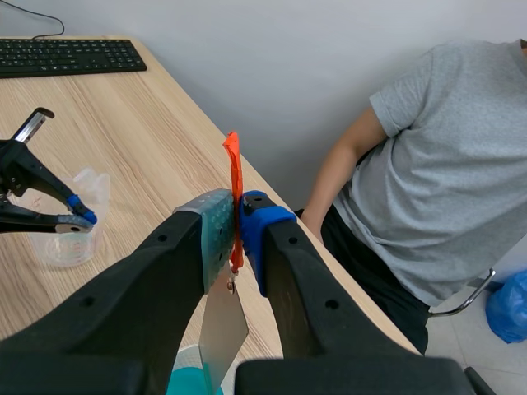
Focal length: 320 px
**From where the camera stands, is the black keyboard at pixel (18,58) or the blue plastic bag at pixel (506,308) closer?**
The black keyboard

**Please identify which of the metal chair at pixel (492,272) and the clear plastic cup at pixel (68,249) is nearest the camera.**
The clear plastic cup

